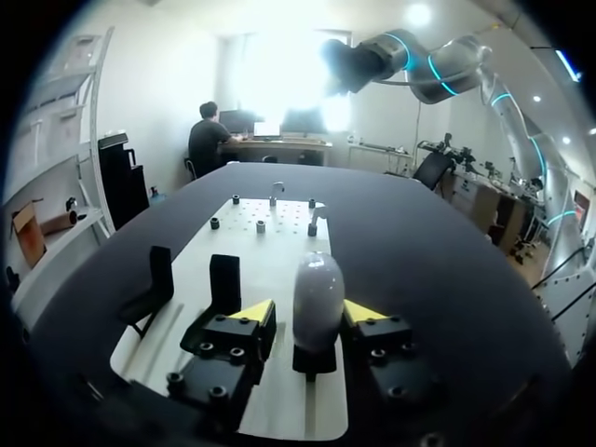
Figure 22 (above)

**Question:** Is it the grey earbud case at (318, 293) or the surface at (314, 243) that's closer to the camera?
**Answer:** the grey earbud case at (318, 293)

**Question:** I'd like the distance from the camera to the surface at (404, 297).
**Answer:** 149 mm

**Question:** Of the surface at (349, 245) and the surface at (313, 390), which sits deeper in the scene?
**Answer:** the surface at (349, 245)

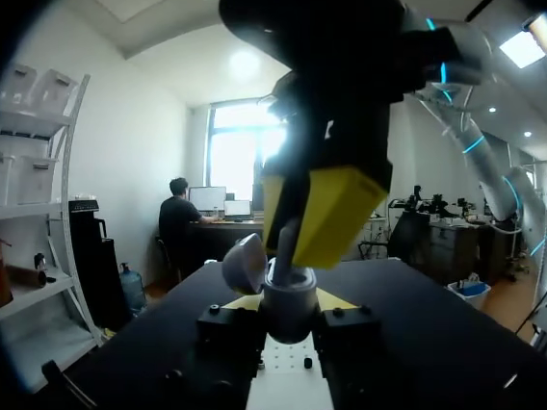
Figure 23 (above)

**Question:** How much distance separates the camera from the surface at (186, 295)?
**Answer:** 405 mm

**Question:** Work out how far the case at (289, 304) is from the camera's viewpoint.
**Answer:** 80 mm

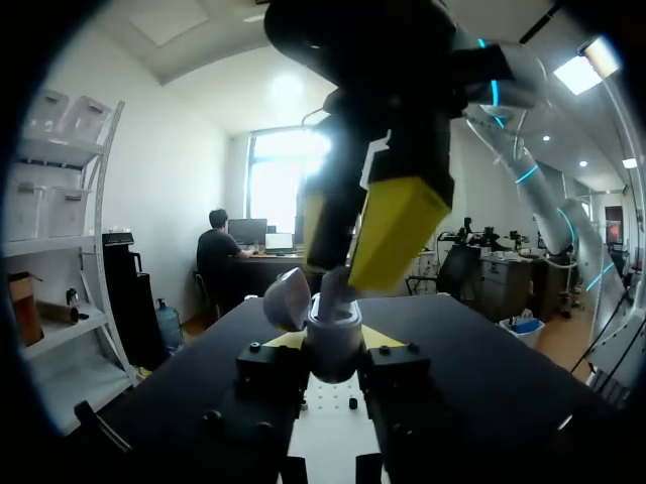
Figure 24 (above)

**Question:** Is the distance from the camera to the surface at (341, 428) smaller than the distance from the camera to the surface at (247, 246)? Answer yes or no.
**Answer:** yes

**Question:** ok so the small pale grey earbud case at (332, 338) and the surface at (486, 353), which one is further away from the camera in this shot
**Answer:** the surface at (486, 353)

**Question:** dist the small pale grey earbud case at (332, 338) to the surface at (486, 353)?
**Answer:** 366 mm

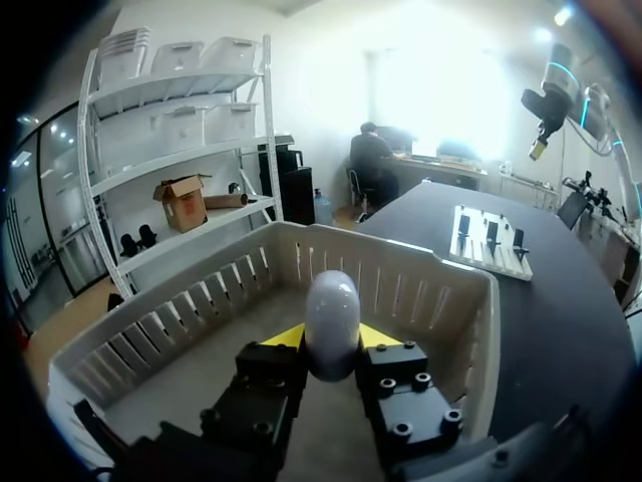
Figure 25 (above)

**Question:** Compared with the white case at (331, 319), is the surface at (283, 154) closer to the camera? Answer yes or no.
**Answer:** no

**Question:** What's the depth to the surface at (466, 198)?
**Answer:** 618 mm

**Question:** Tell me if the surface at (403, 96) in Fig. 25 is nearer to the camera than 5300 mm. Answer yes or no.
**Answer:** yes

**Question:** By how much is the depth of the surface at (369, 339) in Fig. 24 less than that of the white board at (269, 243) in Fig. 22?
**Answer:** 109 mm

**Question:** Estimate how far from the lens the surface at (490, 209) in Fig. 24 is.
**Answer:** 2541 mm

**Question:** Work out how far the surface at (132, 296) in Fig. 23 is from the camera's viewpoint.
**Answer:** 1250 mm

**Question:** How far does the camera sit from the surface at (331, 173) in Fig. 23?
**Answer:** 63 mm

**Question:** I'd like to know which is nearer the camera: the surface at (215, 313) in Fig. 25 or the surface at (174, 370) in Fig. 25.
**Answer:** the surface at (174, 370) in Fig. 25

